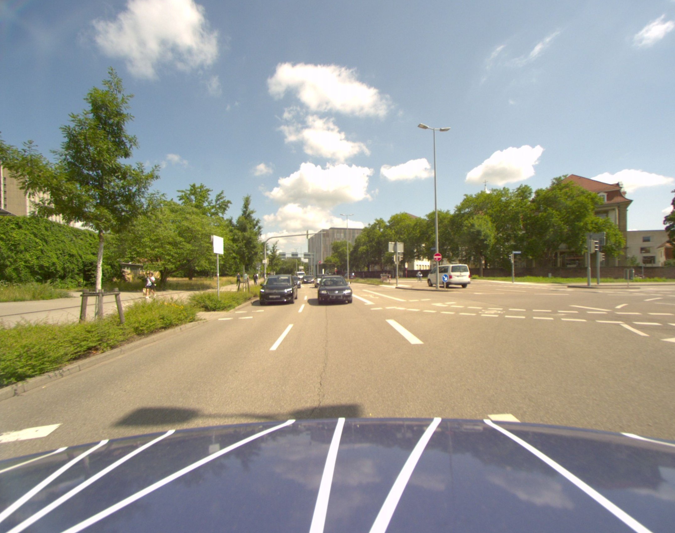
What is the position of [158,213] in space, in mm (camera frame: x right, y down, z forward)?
(-4532, -1339, 7349)

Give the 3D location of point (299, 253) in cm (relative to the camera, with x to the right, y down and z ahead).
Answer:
(-989, -340, 7631)

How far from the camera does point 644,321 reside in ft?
26.8

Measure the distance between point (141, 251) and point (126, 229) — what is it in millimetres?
18330

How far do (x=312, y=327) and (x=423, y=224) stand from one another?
63373mm

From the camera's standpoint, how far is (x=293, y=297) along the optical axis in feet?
49.5

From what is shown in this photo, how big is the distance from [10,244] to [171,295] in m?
13.1

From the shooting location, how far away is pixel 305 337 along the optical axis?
750 centimetres

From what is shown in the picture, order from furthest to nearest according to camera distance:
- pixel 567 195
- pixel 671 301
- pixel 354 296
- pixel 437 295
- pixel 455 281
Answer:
1. pixel 567 195
2. pixel 455 281
3. pixel 354 296
4. pixel 437 295
5. pixel 671 301

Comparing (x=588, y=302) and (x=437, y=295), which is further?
(x=437, y=295)

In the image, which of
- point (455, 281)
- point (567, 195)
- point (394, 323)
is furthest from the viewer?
point (567, 195)

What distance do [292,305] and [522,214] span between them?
56465 mm

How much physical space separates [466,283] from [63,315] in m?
23.1

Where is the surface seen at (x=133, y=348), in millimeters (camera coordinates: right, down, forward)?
(-4648, 1888, 6492)

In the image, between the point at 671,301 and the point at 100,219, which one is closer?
the point at 100,219

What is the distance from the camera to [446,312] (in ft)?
36.8

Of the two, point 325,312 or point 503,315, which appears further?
point 325,312

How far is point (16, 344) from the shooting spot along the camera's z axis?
4.63 m

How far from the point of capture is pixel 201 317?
37.5 ft

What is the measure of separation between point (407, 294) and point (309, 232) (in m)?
12.8

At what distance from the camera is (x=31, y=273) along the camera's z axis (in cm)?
2221

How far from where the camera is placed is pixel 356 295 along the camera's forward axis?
21.7m

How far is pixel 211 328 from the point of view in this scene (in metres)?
9.17
